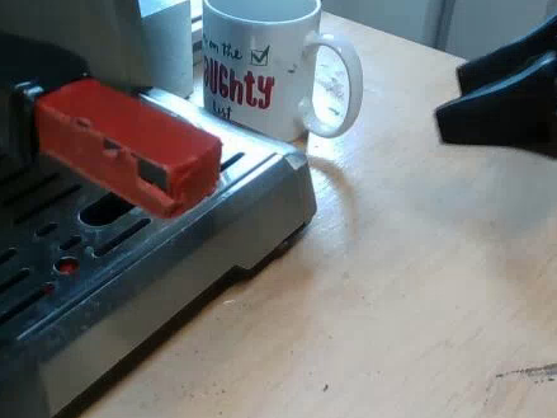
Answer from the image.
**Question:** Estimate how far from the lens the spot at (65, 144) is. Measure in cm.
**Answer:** 19.6 centimeters

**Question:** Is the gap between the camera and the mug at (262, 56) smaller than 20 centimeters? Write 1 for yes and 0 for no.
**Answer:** 0

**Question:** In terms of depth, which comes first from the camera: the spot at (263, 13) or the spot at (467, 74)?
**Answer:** The spot at (467, 74)

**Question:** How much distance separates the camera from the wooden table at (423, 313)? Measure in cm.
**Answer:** 42.3 centimeters

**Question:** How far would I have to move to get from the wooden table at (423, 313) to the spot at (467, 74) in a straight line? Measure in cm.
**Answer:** 15.8 centimeters

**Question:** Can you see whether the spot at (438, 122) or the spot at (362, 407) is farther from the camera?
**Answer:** The spot at (438, 122)

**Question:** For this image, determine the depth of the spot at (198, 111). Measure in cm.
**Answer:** 48.2 centimeters

